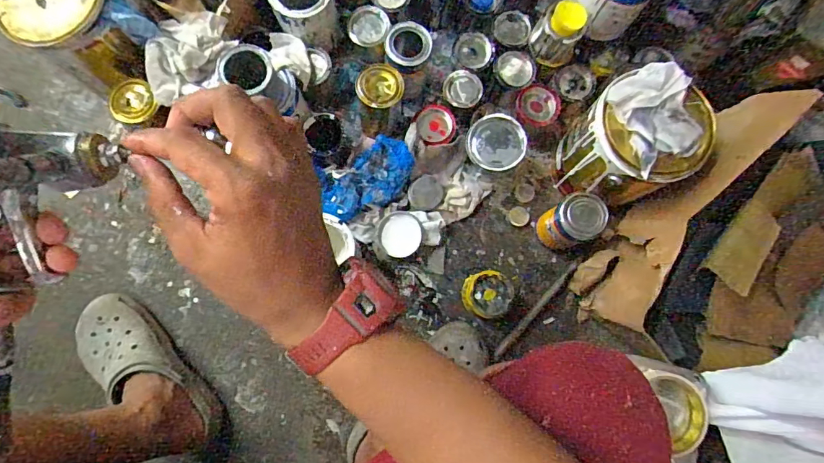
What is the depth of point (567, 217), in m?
0.702
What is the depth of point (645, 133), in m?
0.612
